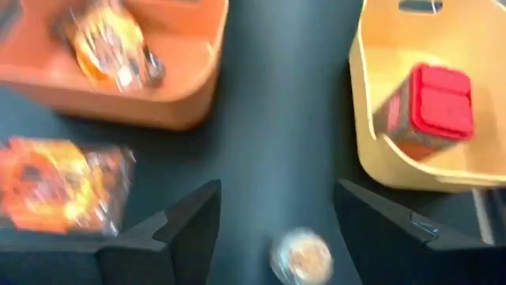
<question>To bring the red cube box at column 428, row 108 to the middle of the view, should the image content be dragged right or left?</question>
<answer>left</answer>
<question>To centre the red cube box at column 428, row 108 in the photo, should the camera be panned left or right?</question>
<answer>right</answer>
